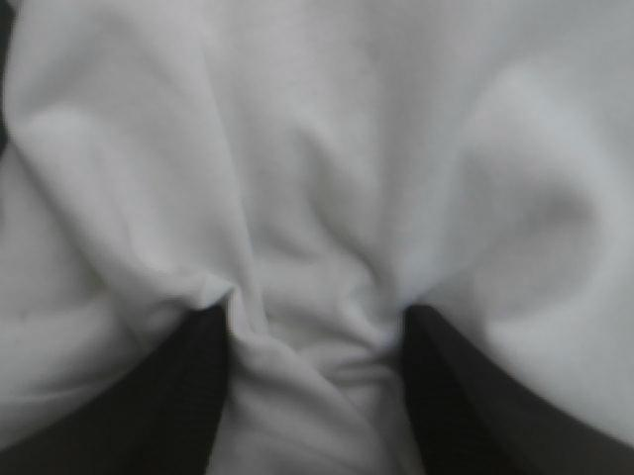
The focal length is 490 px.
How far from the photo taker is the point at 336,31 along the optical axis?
118 mm

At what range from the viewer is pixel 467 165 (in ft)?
0.397

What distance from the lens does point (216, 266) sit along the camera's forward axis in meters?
0.113

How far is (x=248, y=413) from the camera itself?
11.5cm

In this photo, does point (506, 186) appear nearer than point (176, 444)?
No

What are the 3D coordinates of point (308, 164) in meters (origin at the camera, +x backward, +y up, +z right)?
(-0.114, 0.011, -0.001)

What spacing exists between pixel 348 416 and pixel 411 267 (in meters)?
0.038

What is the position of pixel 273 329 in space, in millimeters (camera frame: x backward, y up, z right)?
(-116, -28, -9)

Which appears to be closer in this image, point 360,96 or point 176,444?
point 176,444

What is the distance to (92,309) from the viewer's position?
0.111 meters

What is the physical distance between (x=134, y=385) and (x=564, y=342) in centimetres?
10.2

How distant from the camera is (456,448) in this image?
0.273ft

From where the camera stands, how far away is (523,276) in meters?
0.124

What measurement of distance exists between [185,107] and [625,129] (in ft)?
0.364

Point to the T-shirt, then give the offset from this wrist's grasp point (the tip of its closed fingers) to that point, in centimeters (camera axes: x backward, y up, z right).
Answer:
(327, 149), offset (0.7, 4.6, 0.2)

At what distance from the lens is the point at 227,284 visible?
112 mm

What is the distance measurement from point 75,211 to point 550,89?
117 millimetres
